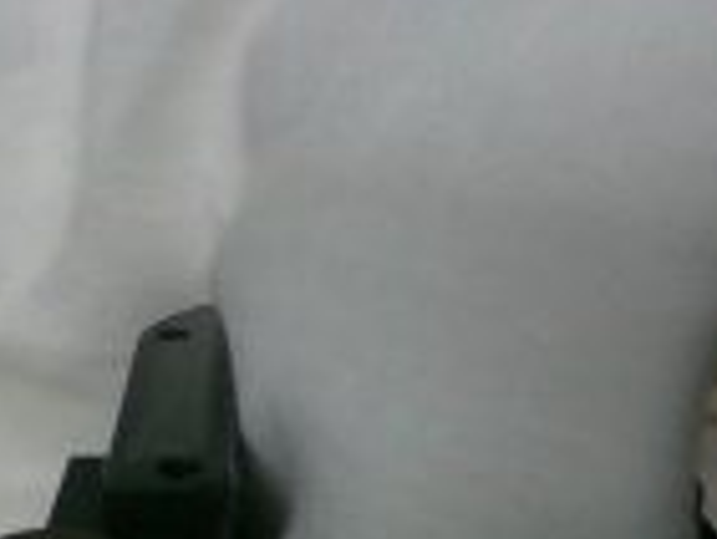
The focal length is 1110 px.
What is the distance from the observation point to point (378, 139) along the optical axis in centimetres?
7.4

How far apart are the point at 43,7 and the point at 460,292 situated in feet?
0.234

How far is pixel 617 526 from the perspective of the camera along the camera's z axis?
2.61 inches

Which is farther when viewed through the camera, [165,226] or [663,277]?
[165,226]

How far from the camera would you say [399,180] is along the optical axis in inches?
2.85

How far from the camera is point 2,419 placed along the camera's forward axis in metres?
0.113

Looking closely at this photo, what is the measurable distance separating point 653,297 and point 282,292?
2.7cm

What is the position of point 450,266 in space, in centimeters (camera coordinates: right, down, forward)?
(0.5, 0.0, 6.9)

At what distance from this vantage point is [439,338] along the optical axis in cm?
6.9

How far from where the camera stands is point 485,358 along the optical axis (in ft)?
0.220

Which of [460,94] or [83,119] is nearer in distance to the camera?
[460,94]

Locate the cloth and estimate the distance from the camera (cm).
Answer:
(465, 505), 6.7 cm

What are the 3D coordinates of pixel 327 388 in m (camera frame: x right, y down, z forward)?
(-0.002, 0.008, 0.074)

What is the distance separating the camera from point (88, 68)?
0.371 feet

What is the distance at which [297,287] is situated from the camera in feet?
0.258
